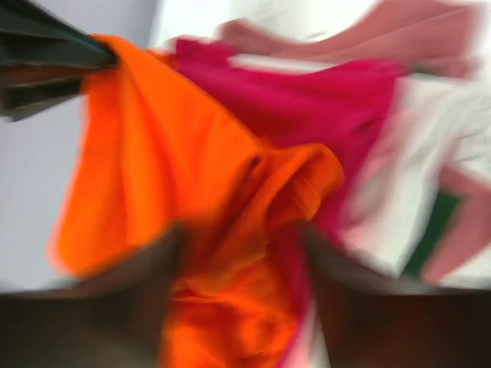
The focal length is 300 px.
Camera-to-orange cloth at (166,157) range, in inches? Digits only.
=> 6.6
In the left-right direction, how far is the orange cloth at (166,157) from the fingers, in inches?
=> 1.6 to the left
